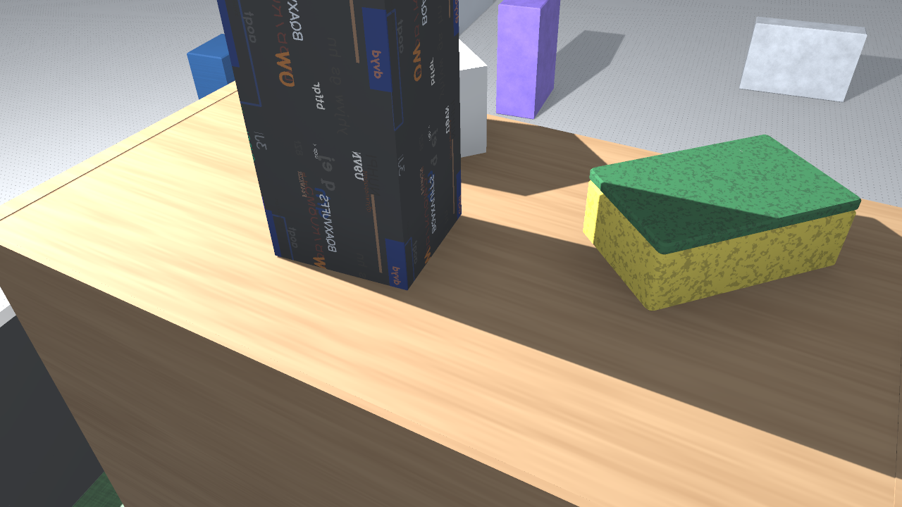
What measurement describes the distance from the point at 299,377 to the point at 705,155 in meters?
0.228

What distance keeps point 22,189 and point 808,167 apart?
282.5cm

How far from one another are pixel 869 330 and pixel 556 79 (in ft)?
9.979

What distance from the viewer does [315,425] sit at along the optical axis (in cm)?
30.3

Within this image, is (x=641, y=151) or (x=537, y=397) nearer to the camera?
(x=537, y=397)

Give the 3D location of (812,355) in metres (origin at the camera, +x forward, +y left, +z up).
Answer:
(0.292, -0.155, -0.044)

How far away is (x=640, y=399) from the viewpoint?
0.903 ft

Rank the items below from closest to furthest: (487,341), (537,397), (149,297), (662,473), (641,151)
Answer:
(662,473) → (537,397) → (487,341) → (149,297) → (641,151)

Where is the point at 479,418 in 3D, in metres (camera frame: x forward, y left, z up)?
(0.269, -0.011, -0.065)

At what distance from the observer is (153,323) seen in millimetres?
327

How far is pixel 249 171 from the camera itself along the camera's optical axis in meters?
0.423

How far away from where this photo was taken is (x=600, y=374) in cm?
28.6

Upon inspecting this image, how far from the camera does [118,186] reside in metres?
0.413

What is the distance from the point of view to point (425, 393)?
11.02 inches

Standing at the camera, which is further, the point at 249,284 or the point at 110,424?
the point at 110,424

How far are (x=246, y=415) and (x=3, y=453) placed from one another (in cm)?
56.6

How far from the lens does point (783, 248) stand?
316 millimetres
